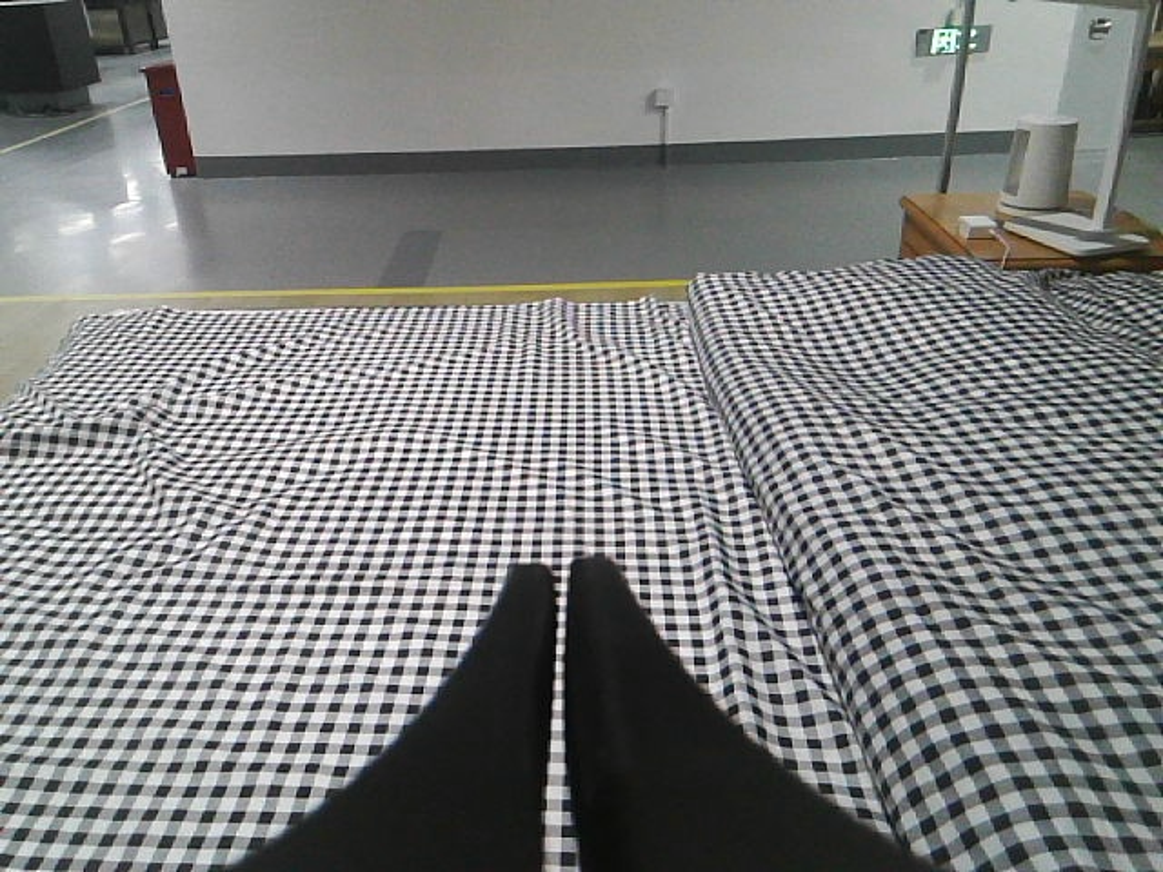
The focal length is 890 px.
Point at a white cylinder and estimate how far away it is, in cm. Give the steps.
Position in the image: (1040, 155)
Opposite edges: (1032, 208), (1045, 116)
Apparent span = √((1045 − 1032)² + (208 − 116)²) = 93 px
Physical span ≈ 17.8 cm
Depth = focal length × physical span ÷ apparent span = 890 × 17.8 ÷ 93 = 170.3 cm
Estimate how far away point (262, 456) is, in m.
1.073
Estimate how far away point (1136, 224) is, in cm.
172.9
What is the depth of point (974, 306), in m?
1.179
